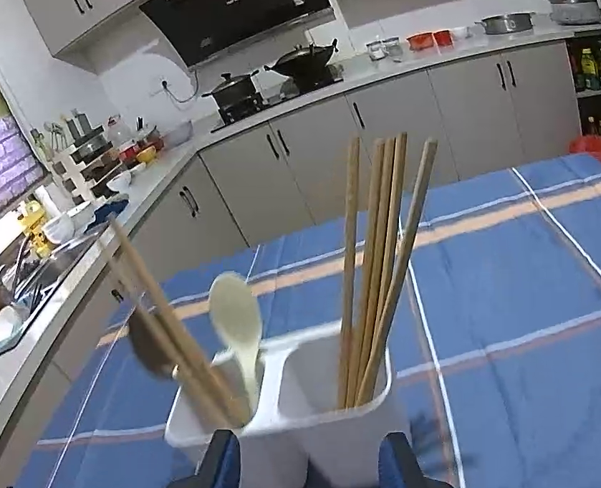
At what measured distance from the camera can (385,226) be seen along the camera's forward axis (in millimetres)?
268

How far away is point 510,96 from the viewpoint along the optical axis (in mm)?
1954

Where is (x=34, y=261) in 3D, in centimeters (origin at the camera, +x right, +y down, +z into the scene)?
(-106.5, 2.6, 153.9)

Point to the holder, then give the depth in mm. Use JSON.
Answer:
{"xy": [314, 441], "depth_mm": 242}

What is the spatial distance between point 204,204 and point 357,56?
1.27 m

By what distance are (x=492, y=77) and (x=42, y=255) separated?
85.88 inches

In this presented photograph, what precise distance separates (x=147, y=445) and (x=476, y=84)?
6.908ft

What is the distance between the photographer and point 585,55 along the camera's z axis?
182.9 cm

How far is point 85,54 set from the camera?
2.42 metres

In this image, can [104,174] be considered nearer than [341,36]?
Yes

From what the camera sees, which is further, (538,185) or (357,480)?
(538,185)

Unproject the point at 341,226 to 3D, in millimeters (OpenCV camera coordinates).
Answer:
(58, -25, 634)

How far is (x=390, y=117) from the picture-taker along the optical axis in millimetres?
2068

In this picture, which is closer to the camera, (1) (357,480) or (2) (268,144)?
(1) (357,480)

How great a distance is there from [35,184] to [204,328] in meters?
1.66

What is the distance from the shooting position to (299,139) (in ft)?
7.04

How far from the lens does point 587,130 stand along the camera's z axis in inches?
79.05

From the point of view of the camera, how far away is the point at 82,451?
0.42 m
